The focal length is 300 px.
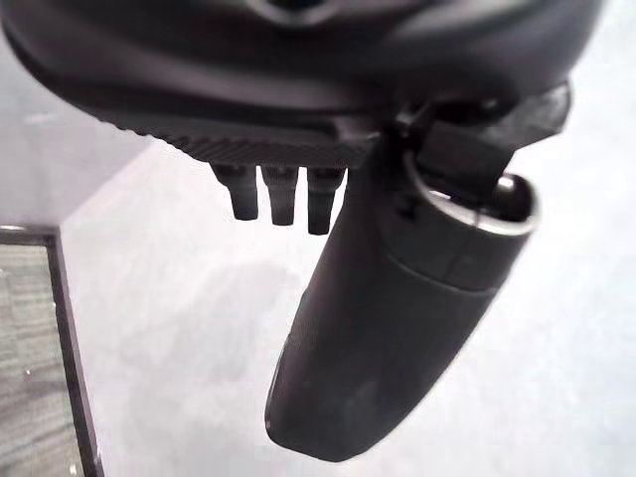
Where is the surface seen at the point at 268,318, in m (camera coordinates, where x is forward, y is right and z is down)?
(0.399, -0.069, 0.096)

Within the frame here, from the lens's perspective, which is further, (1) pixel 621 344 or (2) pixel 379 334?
(1) pixel 621 344

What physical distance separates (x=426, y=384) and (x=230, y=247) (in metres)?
0.399

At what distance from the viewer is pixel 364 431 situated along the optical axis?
3.58 inches

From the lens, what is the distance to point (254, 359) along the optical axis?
40.7cm

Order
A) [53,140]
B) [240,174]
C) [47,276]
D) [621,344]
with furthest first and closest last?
[47,276]
[53,140]
[621,344]
[240,174]

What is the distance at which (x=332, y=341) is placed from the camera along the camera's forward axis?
69 mm

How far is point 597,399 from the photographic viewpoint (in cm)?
24.0

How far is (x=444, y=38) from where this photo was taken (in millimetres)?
37

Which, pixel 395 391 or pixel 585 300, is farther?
pixel 585 300

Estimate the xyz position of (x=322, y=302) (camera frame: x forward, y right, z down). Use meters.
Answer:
(0.069, 0.001, 0.013)

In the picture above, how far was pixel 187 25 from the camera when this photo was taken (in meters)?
0.039

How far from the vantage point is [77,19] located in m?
0.043

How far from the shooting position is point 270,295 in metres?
0.400

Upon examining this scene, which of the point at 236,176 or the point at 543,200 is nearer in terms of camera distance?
the point at 236,176

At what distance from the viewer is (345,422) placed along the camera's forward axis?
0.288ft

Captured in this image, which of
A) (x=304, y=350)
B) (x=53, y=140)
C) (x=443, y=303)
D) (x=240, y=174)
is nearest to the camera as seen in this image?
(x=443, y=303)

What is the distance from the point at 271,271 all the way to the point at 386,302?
35.3 cm

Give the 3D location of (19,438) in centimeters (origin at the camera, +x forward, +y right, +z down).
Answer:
(53.0, -55.7, 35.6)

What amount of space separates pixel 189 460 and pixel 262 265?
335 mm

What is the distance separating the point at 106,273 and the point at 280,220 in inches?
22.77

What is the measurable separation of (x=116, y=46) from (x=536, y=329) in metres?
0.327

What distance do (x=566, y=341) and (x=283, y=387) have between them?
27.6 cm
